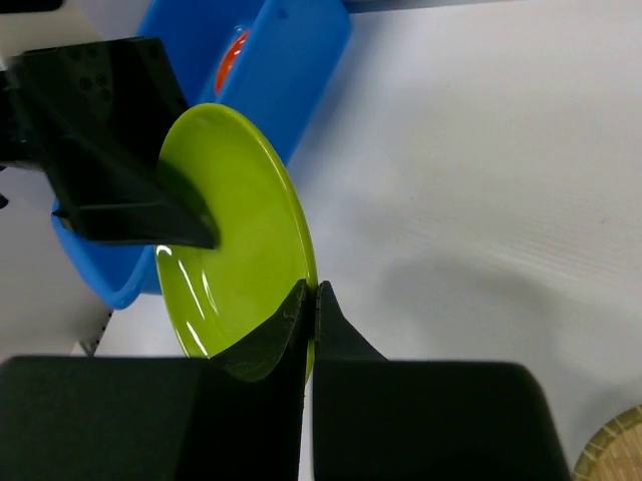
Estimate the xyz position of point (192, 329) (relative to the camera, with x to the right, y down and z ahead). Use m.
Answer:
(-0.081, 0.054, 0.230)

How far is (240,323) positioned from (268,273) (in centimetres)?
4.0

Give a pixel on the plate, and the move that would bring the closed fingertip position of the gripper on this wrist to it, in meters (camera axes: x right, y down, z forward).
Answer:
(231, 241), offset (-0.046, -0.017, 0.059)

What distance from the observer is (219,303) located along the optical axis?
0.224 m

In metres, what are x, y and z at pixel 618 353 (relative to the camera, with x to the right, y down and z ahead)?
(0.206, 0.082, 0.277)

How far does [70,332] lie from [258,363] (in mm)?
854

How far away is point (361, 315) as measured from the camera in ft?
1.354

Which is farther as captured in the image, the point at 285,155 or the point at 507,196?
the point at 285,155

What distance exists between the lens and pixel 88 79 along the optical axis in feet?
0.704

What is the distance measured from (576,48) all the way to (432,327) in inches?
11.34

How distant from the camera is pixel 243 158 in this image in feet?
0.594

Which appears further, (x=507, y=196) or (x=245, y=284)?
(x=507, y=196)

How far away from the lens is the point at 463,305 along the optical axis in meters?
0.353

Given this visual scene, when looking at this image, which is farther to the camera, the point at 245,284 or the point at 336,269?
the point at 336,269

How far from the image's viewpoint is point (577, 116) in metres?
0.339

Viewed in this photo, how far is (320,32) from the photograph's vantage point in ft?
1.626

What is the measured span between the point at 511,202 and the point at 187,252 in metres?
0.278

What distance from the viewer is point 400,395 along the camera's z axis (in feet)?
0.105
